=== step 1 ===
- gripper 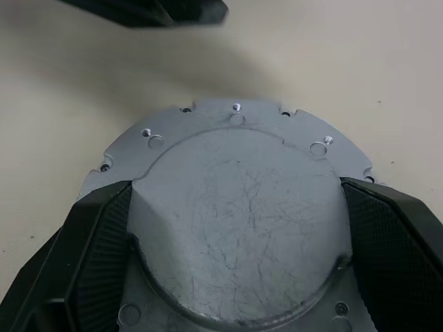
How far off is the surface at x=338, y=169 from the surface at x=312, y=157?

Around 0.8cm, point to point.

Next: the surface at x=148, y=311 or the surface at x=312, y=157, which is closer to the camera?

Pretty sure it's the surface at x=148, y=311.

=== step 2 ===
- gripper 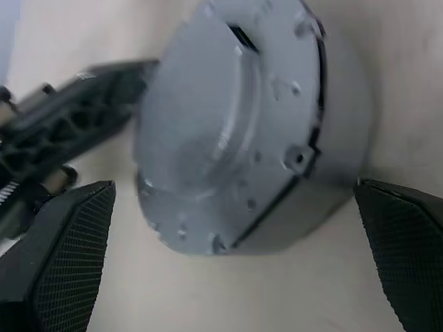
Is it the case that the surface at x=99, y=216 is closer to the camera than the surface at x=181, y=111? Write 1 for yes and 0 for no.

1

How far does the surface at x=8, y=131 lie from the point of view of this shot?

Roughly 13.8cm.

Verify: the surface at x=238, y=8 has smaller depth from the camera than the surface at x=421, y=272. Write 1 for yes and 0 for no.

0

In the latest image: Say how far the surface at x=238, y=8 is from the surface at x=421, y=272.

It comes to 8.3cm.

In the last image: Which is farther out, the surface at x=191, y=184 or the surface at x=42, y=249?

The surface at x=191, y=184 is farther.

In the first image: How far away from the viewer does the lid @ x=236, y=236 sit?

9.1cm or so.

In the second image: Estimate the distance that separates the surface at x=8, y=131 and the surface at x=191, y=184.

Approximately 8.4cm.

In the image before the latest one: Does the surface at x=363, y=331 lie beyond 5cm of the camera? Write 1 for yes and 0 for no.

1

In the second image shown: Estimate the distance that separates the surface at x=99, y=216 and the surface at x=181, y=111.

Approximately 4.8cm.

